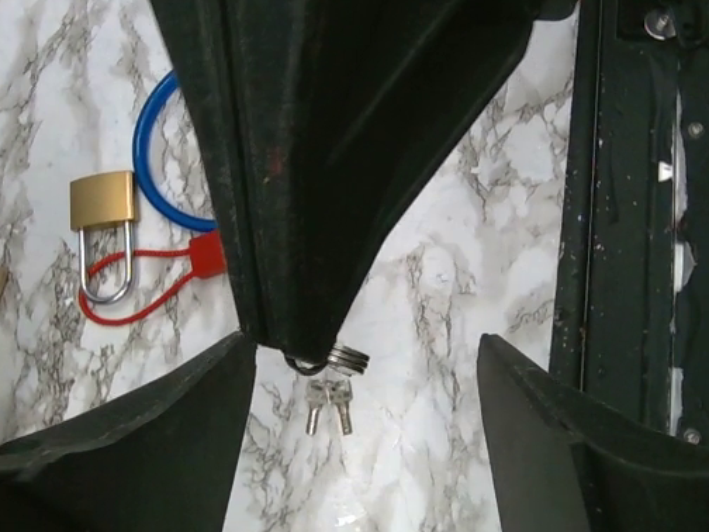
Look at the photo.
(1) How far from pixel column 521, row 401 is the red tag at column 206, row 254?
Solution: Best guess: 38.3 cm.
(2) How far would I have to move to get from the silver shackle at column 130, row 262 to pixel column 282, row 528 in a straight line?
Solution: I get 24.7 cm.
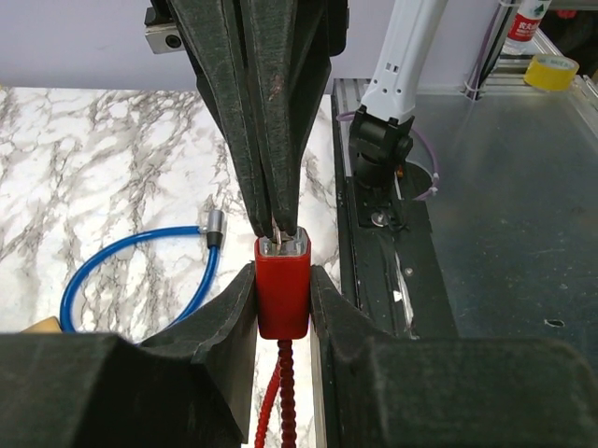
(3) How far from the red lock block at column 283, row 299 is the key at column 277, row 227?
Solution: Best guess: 2.6 cm.
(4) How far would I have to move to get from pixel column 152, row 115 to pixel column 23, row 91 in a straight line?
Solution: I get 30.4 cm.
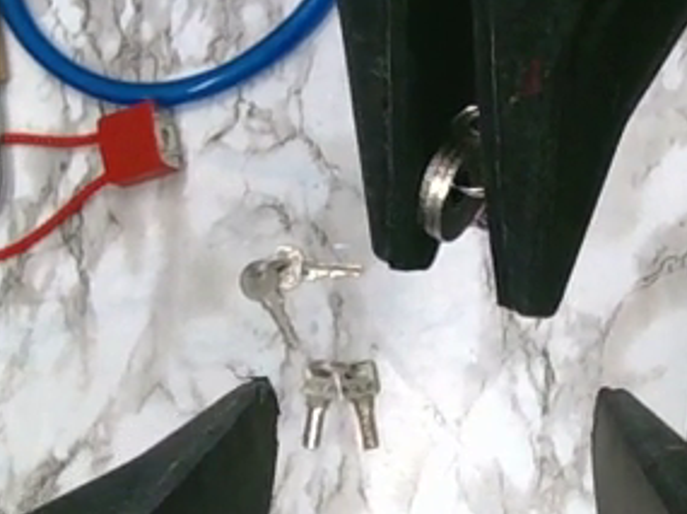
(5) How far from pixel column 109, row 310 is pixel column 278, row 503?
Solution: Best guess: 12.4 cm.
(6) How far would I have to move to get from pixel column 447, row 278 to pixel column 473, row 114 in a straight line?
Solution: I get 32.4 cm.
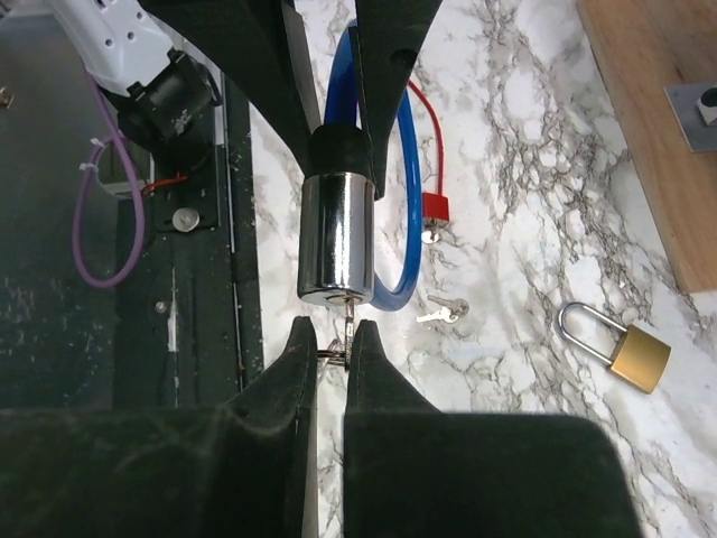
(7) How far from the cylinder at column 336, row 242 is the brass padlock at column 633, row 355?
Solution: Best guess: 43.3 cm.
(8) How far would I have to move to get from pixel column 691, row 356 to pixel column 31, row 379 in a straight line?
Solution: I get 68.4 cm.
